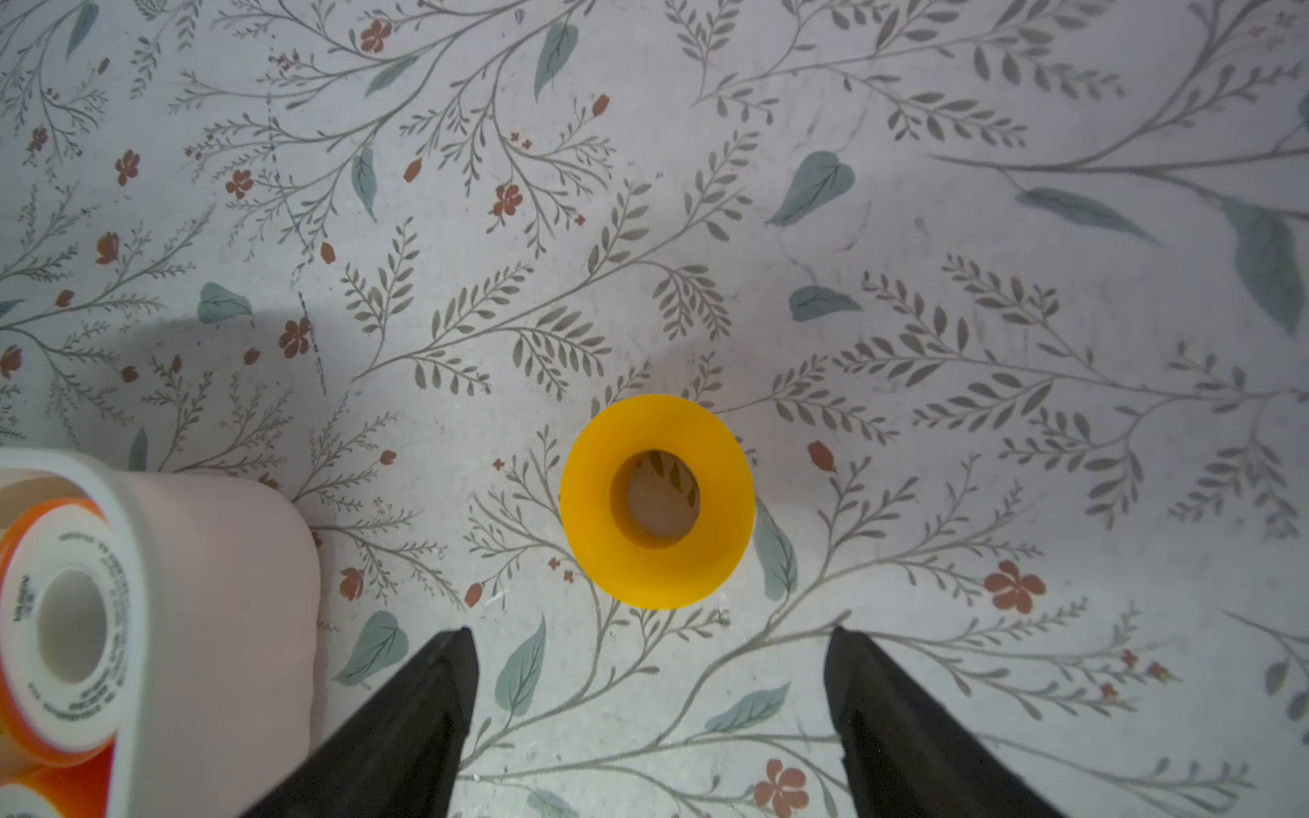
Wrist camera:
Q: Camera distance of the small yellow sealing tape spool? Give it in cm. Number only.
A: 13.3
Q: Does a 4 cm opening suffice to grasp the small yellow sealing tape spool across its width?
A: No.
